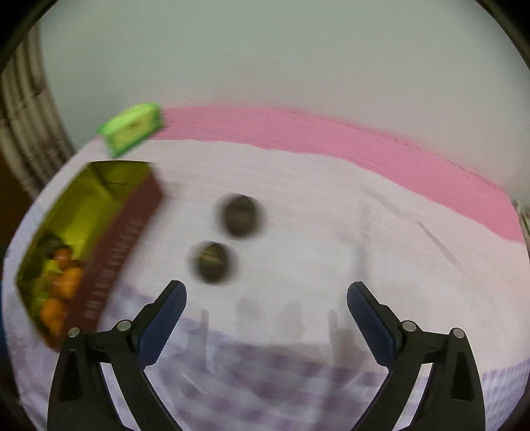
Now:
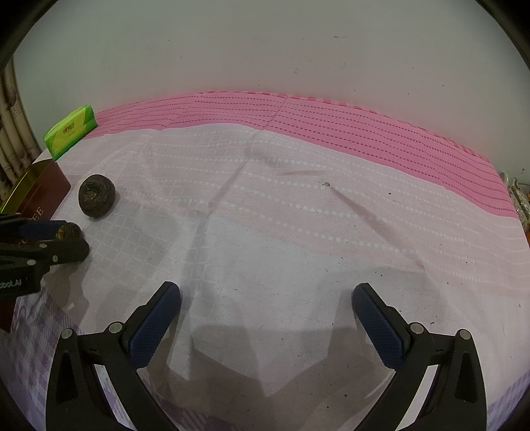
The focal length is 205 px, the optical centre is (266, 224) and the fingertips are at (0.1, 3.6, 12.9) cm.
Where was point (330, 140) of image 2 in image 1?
[409, 181]
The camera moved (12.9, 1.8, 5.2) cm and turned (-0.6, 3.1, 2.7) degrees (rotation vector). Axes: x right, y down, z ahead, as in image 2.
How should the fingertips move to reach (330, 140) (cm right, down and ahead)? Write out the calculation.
In image 1: (409, 181)
Lens distortion: too large to triangulate
Depth by eye: about 20.8 cm
Right of the camera: about 7.2 cm
Down from the camera: about -9.5 cm
From the fingertips = (right, down, depth) - fingertips = (7.2, -9.5, 20.8) - (0.1, 3.6, 12.9) = (7.1, -13.1, 7.9) cm
Between the fingers? no
